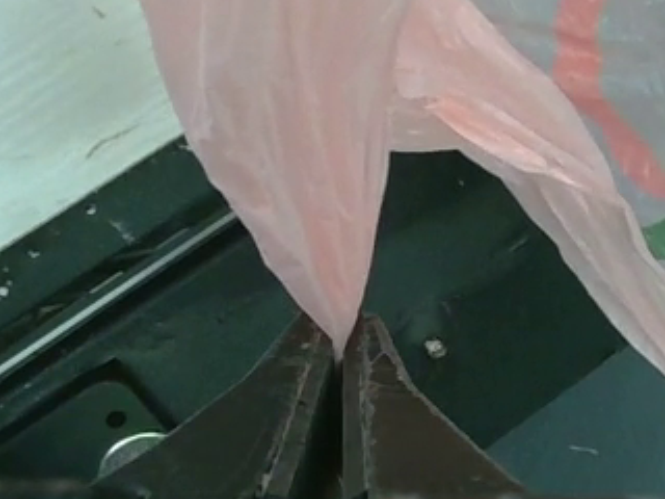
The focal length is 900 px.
- the spot at pixel (169, 125) compared to the spot at pixel (300, 200), nearer: spot at pixel (300, 200)
- distance between the spot at pixel (104, 173) and the spot at pixel (479, 186) (inches): 4.9
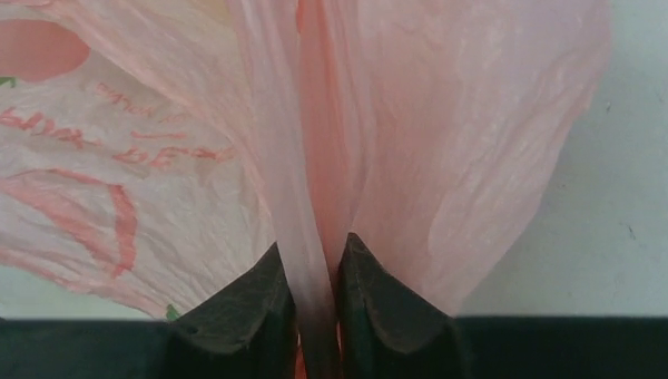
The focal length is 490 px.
- the spot at pixel (199, 144) compared to the spot at pixel (565, 202), nearer: spot at pixel (565, 202)
- distance between the spot at pixel (591, 356) and the spot at pixel (199, 144) (inches): 9.8
